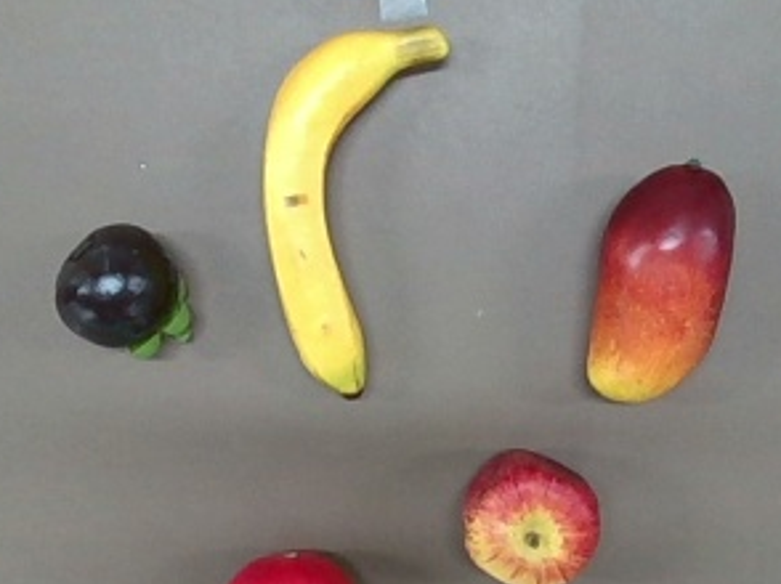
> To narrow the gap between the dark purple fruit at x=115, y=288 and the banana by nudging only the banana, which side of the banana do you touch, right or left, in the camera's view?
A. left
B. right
B
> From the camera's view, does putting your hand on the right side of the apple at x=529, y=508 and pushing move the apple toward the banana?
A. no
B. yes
B
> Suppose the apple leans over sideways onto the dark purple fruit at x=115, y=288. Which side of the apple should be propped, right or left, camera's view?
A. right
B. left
B
